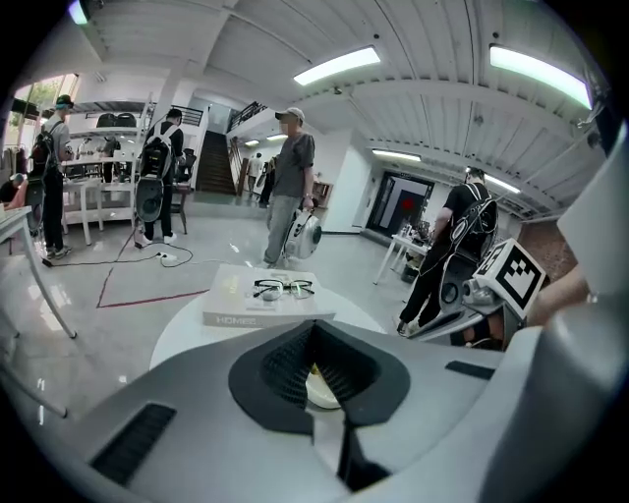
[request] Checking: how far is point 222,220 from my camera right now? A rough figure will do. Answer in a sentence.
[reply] It's about 2.8 meters away.
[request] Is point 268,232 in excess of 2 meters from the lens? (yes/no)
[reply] Yes.
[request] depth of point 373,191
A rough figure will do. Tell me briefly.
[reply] About 4.8 meters.
